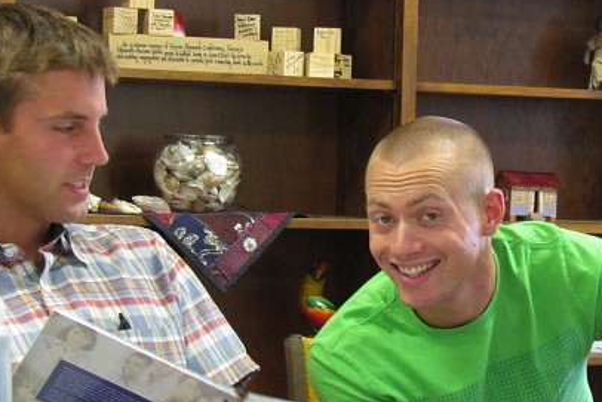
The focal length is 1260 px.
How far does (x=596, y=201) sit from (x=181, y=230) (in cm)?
146

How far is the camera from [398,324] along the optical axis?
1.92 metres

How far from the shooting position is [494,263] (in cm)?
198

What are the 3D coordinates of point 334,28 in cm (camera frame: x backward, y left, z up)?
(-343, -9, 47)

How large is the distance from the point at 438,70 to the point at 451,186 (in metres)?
1.78

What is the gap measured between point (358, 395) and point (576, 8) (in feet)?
7.49

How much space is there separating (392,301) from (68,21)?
2.12 feet

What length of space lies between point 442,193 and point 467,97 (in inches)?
71.1

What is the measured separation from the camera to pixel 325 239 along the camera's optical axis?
11.8 ft

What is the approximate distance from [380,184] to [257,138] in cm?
159

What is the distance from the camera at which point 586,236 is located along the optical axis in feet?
6.78

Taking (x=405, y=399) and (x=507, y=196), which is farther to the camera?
(x=507, y=196)

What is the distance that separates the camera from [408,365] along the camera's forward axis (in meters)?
1.86

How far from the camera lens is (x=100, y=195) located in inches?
133

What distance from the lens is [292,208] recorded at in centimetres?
356

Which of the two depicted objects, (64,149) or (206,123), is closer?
(64,149)

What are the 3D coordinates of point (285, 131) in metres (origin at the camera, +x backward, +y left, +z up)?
(-3.56, 0.04, 0.20)

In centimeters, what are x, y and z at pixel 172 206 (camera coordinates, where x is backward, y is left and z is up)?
(-318, 32, -2)

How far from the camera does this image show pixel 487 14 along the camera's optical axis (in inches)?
148

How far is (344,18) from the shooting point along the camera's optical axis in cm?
358

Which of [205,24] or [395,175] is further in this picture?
[205,24]
